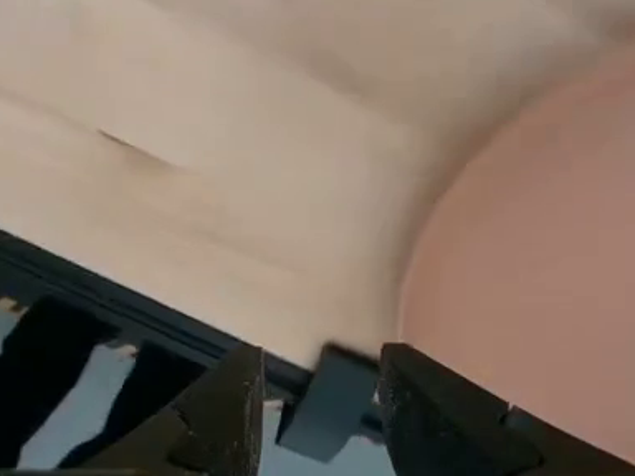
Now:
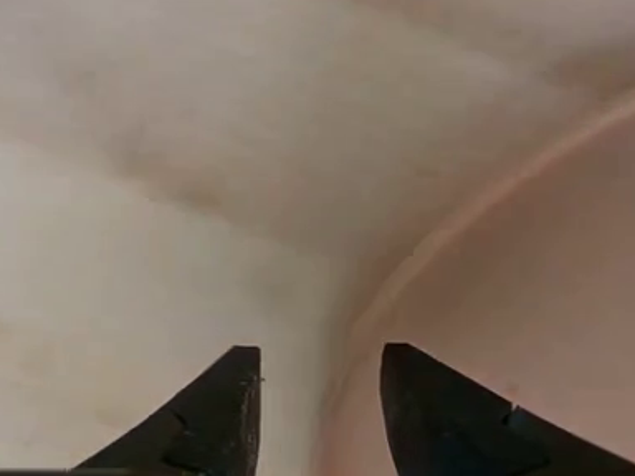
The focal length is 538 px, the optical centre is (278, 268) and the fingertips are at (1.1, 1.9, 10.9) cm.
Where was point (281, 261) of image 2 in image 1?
[390, 141]
